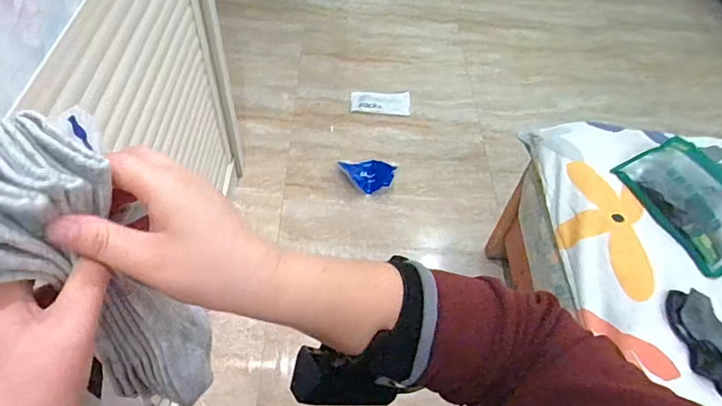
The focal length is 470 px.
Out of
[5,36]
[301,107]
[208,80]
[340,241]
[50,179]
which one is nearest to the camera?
[50,179]

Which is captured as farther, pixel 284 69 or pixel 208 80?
pixel 284 69

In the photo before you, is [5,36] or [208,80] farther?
[208,80]

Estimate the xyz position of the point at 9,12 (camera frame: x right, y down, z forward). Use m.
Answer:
(-0.420, -0.228, 0.530)

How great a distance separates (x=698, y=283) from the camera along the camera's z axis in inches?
36.56

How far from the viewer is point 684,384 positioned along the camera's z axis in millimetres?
849

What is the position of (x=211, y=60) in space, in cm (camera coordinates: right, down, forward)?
(-45.1, -43.0, 138.0)

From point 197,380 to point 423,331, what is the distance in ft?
0.510

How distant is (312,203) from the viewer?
1705 mm

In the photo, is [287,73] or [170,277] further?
[287,73]

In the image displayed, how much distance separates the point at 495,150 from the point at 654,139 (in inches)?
32.96

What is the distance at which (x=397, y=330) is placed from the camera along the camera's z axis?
0.908 ft

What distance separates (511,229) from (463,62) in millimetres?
1195

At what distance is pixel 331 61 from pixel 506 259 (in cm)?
129.8

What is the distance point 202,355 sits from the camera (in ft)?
1.013

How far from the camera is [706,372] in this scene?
0.841 metres

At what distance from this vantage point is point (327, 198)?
176.4 cm

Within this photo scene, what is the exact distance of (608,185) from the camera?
110.3cm

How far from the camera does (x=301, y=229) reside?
1.676m

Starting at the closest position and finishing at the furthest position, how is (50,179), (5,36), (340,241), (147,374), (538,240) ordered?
1. (50,179)
2. (147,374)
3. (5,36)
4. (538,240)
5. (340,241)

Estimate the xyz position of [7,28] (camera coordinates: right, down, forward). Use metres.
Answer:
(-0.420, -0.207, 0.527)

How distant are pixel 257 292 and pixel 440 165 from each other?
173.4cm
